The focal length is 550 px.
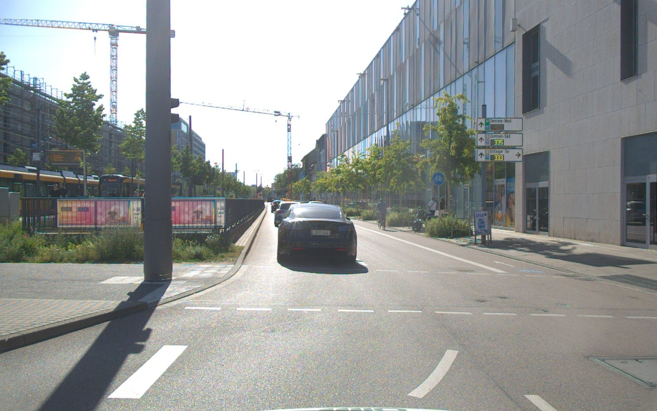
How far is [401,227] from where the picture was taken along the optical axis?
3469 centimetres

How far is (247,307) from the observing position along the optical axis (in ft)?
25.6

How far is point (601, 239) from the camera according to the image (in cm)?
2022

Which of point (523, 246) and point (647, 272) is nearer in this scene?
point (647, 272)

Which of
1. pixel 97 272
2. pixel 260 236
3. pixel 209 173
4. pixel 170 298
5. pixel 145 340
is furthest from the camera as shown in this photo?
pixel 209 173

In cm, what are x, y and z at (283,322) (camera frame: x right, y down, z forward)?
(-63, 143, 688)

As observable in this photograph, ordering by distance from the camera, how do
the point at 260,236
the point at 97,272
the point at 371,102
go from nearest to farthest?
the point at 97,272 < the point at 260,236 < the point at 371,102

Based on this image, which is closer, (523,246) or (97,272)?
(97,272)

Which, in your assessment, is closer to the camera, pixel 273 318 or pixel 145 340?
pixel 145 340

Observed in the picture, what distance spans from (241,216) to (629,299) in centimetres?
1728

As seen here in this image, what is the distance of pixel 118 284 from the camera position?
957 cm

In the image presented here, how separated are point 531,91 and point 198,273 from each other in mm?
20634

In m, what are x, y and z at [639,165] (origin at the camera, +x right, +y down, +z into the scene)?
(10.13, -1.16, 18.31)

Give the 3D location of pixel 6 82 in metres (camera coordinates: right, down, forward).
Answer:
(-8.95, -3.11, 15.10)

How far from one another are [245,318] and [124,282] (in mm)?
3636

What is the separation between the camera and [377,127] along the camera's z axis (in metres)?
63.9

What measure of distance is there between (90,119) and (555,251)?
19605 mm

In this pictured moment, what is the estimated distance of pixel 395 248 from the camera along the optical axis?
19346 millimetres

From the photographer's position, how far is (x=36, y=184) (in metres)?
38.7

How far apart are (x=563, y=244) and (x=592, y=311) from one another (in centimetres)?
1265

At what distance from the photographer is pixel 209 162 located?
7441 centimetres

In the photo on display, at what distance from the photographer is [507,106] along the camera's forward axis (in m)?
29.0

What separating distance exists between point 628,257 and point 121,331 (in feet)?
47.0
